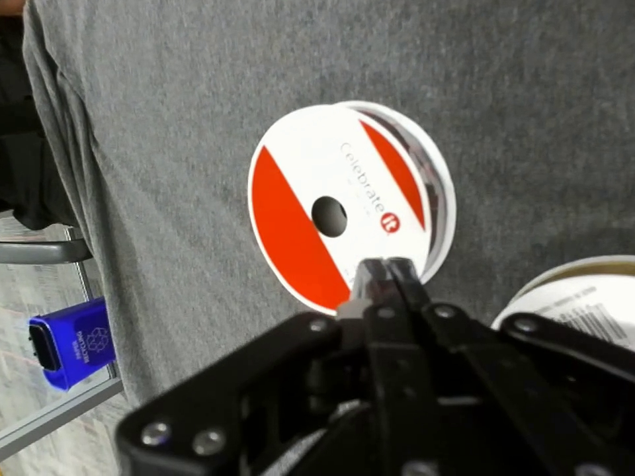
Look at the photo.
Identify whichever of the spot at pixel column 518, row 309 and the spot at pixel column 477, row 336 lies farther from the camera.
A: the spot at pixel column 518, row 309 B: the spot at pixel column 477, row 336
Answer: A
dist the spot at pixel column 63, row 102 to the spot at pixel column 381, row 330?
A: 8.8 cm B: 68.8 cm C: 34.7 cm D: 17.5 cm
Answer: C
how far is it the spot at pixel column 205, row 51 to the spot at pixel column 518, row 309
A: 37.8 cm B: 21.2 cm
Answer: B
